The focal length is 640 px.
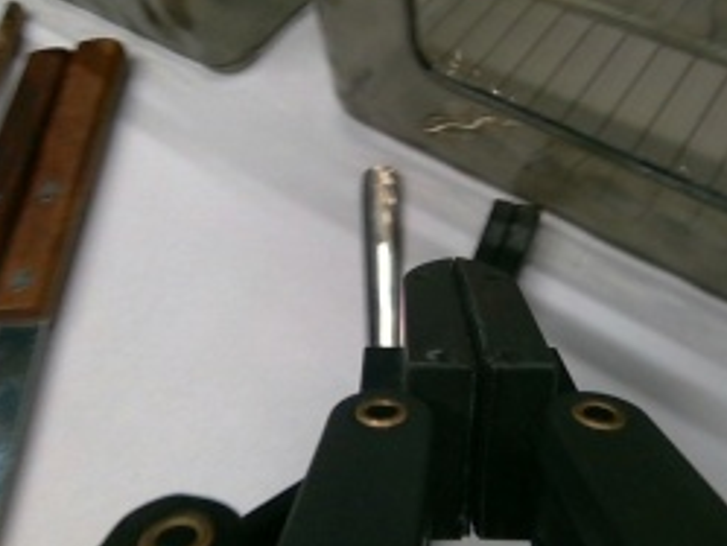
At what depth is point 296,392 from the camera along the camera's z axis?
146mm

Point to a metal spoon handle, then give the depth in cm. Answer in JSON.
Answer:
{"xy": [381, 255], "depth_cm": 16.1}

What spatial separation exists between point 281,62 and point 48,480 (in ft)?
0.44

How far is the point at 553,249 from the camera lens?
155mm

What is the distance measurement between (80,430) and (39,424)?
0.01 meters

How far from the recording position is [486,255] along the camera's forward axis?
154 millimetres

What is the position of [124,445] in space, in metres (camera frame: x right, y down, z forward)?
(-0.054, 0.039, 0.147)

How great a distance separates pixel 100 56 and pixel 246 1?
0.165ft

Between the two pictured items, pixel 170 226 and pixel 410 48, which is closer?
pixel 410 48

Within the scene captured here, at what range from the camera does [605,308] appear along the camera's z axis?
14.6cm

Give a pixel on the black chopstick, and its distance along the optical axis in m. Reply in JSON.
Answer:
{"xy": [509, 229], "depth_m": 0.153}

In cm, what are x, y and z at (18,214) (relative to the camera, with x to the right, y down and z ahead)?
(-9.6, -1.6, 18.0)

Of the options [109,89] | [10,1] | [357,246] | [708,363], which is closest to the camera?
[708,363]

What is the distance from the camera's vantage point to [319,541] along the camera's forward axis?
2.04 inches

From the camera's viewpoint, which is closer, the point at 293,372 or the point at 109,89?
the point at 293,372

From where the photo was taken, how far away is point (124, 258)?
17.4 centimetres

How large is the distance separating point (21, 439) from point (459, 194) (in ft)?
0.40

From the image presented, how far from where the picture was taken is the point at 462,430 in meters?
0.07

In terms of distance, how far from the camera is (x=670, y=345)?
0.14 meters
